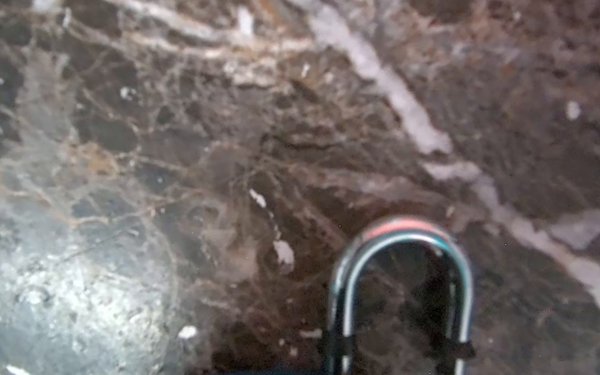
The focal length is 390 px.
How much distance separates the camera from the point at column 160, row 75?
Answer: The distance between the lens and the point at column 160, row 75 is 8.0 centimetres.
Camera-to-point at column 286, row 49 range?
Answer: The point at column 286, row 49 is at a depth of 8.1 centimetres.
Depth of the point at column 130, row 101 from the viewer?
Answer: The depth of the point at column 130, row 101 is 8.0 centimetres.
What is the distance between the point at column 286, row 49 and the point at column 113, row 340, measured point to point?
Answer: A string stretched from the point at column 286, row 49 to the point at column 113, row 340 would measure 7.3 centimetres.
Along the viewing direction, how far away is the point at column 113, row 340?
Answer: The camera depth at the point at column 113, row 340 is 8.8 centimetres.
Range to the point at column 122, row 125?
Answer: The estimated depth of the point at column 122, row 125 from the camera is 8.1 centimetres.
